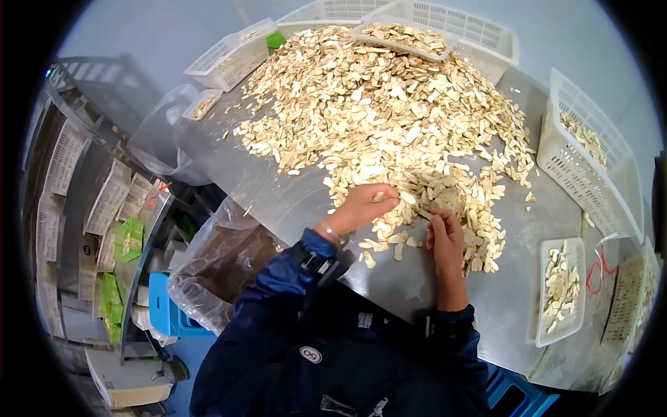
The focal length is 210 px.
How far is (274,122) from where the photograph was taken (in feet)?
2.076

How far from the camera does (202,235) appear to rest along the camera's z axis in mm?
624

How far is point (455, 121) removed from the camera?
0.477 metres

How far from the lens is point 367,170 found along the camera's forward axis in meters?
0.481

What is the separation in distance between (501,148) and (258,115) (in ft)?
2.732

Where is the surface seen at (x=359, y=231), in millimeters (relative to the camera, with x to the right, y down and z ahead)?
(32, 56, 475)

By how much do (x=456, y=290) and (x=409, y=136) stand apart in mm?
358

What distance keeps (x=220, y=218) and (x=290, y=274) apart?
46.9cm

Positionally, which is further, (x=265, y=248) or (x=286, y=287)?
(x=265, y=248)

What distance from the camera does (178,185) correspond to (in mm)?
1676

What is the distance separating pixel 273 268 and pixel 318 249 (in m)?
0.096

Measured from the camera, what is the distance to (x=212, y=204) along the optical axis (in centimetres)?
150.3

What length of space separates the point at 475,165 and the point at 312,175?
1.427 ft

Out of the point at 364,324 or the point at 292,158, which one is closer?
the point at 364,324

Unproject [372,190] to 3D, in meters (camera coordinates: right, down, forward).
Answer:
(0.049, -0.028, 0.379)

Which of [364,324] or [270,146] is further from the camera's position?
[270,146]

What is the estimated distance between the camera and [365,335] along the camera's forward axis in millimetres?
338

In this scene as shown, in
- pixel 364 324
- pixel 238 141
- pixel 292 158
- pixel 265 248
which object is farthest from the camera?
pixel 265 248

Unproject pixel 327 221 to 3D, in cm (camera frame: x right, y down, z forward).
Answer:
(-3.1, 2.7, 36.4)

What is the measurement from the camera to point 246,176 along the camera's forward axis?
1.958ft

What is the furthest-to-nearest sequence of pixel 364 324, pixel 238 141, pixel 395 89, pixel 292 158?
pixel 238 141 > pixel 292 158 > pixel 395 89 > pixel 364 324

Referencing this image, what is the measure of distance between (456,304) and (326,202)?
1.195 feet

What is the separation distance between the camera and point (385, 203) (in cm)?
37.8
